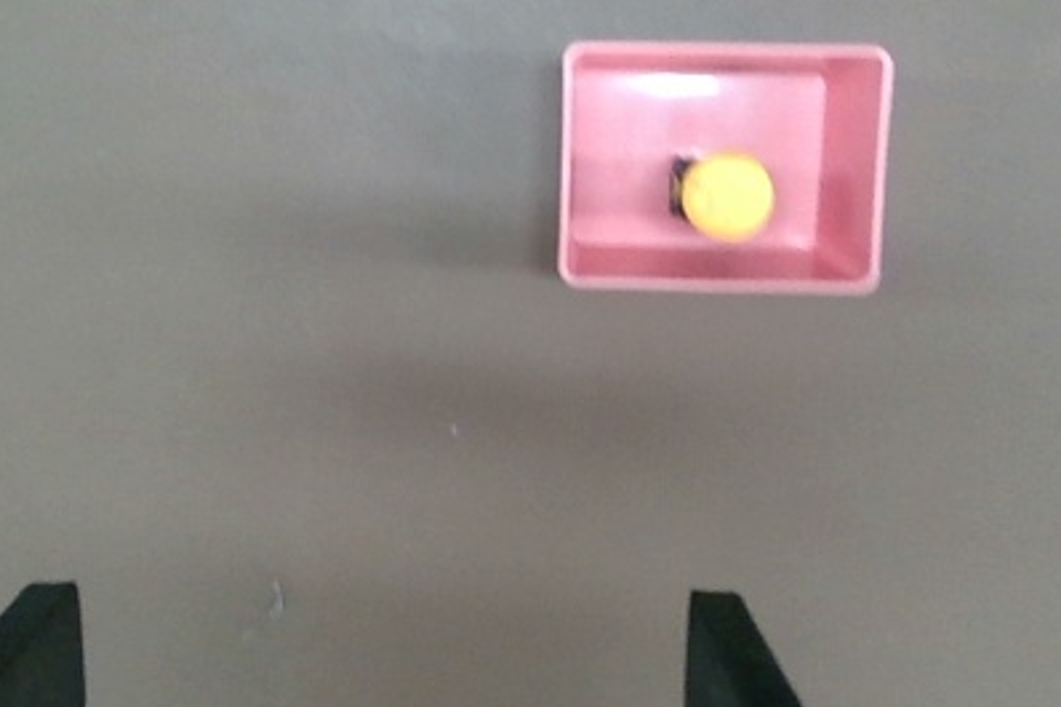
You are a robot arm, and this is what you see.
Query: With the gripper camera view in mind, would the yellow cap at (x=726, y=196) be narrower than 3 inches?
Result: yep
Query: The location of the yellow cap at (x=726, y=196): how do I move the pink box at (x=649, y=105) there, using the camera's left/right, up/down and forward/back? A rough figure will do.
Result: right: 1 inch; down: 2 inches; back: 3 inches
